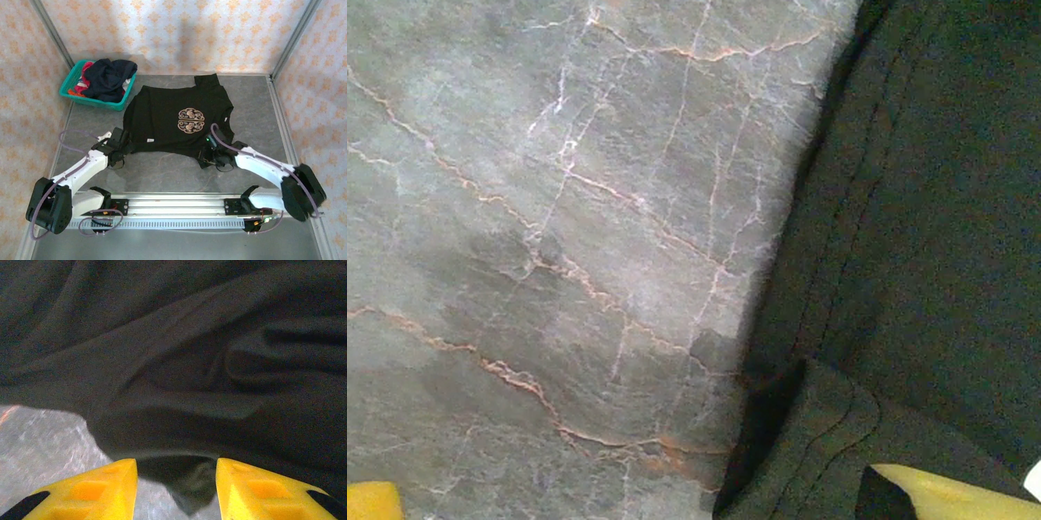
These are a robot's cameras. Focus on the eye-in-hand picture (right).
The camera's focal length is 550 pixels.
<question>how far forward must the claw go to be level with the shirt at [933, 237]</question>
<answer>~0.073m</answer>
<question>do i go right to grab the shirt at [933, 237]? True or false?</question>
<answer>True</answer>
